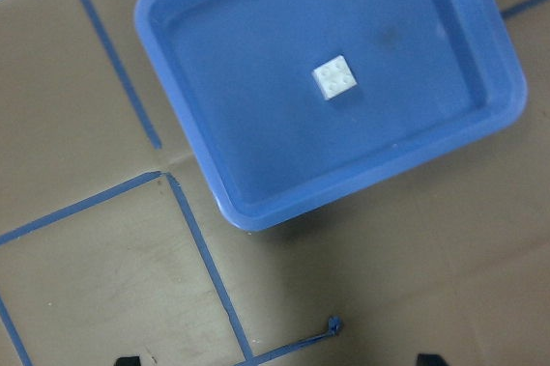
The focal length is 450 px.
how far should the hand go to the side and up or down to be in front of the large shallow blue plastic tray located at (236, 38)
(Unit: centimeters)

2.5 centimeters left, 19.1 centimeters up

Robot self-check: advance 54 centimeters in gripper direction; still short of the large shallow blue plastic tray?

no

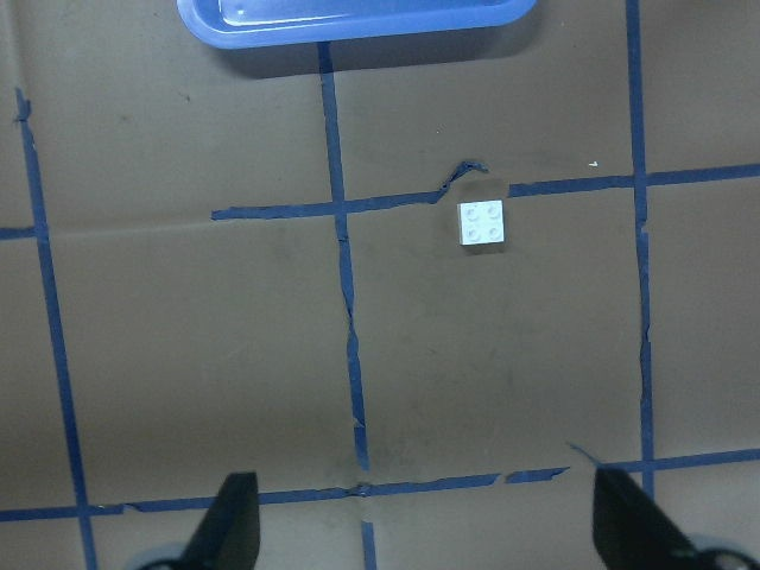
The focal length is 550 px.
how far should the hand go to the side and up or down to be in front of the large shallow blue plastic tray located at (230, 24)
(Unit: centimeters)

12.8 centimeters left, 22.6 centimeters up

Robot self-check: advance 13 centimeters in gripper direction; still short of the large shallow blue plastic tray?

yes

